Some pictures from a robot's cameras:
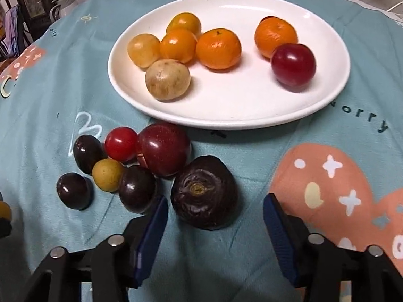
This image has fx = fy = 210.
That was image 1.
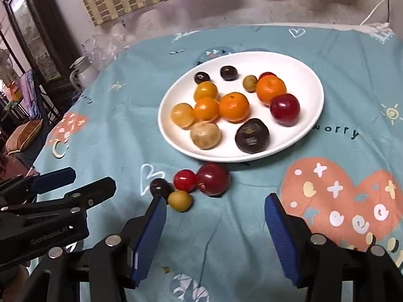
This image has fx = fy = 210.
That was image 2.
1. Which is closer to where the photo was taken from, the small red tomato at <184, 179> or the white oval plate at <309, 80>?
The small red tomato, by the look of it.
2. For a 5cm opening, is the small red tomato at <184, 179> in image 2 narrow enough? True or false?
true
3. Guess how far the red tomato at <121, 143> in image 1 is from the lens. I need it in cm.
It's about 15cm away.
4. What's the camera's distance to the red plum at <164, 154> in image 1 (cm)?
Approximately 13cm.
